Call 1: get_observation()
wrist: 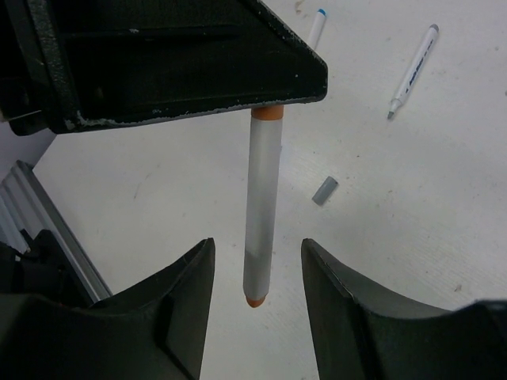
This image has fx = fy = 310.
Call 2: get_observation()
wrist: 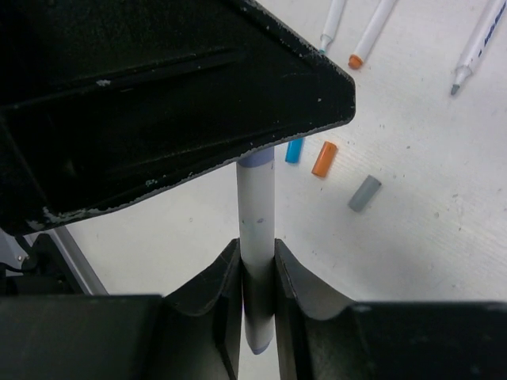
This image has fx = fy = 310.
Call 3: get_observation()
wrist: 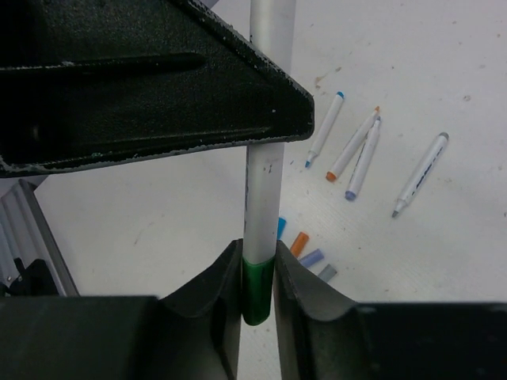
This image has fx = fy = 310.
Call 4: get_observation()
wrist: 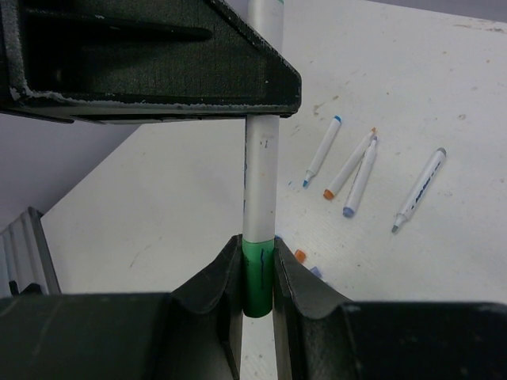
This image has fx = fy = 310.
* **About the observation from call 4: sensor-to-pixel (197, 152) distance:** 50.8cm
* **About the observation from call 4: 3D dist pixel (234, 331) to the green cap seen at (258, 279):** 3.1cm
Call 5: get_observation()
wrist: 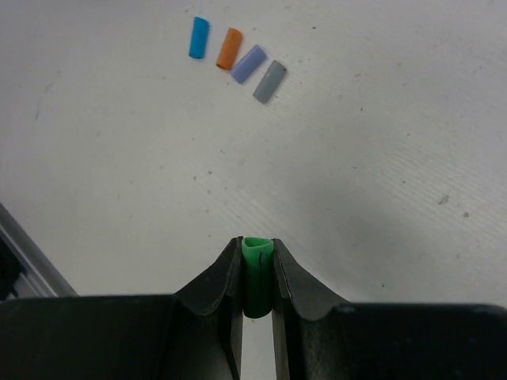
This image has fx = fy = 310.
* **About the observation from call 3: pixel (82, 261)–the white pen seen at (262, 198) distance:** 47.3cm
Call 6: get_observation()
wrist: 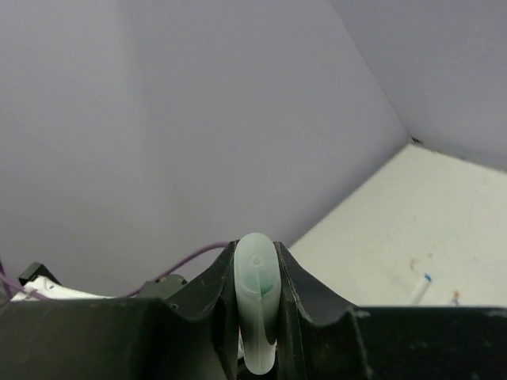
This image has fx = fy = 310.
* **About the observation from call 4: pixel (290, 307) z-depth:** 7.2cm
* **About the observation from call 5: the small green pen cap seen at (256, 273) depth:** 12.1cm
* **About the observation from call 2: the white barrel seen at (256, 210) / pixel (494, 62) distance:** 23.9cm
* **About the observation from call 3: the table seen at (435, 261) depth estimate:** 31.0cm
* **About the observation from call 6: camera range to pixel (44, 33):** 59.6cm
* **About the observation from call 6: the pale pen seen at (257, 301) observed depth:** 9.5cm
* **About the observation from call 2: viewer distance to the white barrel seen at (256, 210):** 10.4cm
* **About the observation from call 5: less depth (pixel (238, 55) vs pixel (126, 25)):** Pixel (238, 55)
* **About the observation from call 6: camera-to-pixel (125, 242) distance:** 79.4cm
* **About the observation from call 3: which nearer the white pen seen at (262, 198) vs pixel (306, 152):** The white pen seen at (262, 198)
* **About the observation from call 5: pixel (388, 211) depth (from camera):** 20.8cm
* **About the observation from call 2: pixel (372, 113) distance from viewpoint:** 26.5cm
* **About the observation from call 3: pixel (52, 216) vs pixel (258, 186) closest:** Pixel (258, 186)
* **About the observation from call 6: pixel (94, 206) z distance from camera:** 74.3cm
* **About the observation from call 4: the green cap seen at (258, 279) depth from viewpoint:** 11.9cm
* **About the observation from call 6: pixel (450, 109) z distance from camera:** 61.6cm
